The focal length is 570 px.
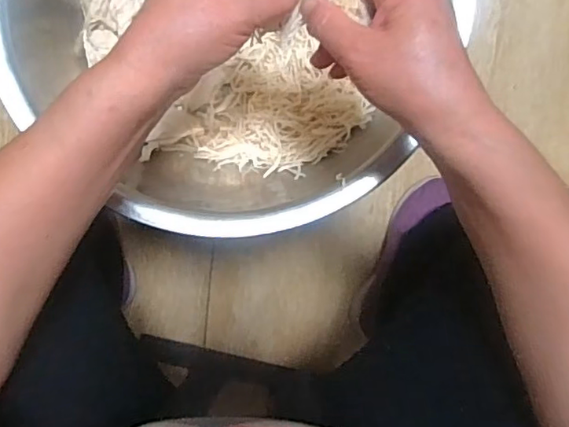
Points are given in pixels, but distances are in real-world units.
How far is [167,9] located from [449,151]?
164mm

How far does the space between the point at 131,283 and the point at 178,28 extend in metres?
0.567

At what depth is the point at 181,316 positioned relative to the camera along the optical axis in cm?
81.4

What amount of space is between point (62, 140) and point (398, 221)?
0.570 metres

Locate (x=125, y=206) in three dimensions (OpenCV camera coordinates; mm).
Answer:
(-123, -7, 429)

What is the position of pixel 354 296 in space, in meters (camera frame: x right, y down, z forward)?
(0.096, 0.111, 0.828)

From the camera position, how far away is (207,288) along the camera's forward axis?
0.815 meters

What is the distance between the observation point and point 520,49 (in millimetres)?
797

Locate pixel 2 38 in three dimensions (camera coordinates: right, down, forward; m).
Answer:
(-0.223, -0.139, 0.418)

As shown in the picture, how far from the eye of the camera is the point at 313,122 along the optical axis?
521 millimetres

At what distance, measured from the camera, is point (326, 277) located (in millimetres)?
824

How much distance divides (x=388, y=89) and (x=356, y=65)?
2.1 centimetres

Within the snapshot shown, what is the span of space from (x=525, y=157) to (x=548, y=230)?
0.129 ft

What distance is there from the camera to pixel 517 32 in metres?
0.792

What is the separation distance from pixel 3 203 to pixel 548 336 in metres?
0.300

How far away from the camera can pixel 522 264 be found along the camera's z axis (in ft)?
1.058

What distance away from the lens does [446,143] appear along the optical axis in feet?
0.980

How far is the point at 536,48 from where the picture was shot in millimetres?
801
